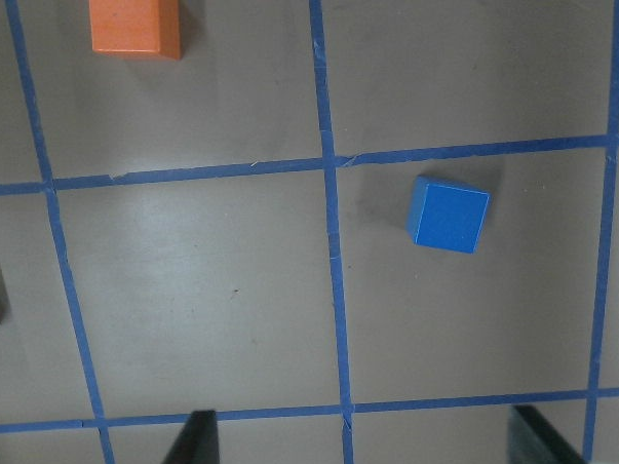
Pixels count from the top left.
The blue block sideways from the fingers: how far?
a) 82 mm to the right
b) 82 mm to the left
a) 82 mm to the right
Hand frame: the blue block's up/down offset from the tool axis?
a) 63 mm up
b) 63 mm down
a) 63 mm up
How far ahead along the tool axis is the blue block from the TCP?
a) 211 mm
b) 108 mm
a) 211 mm
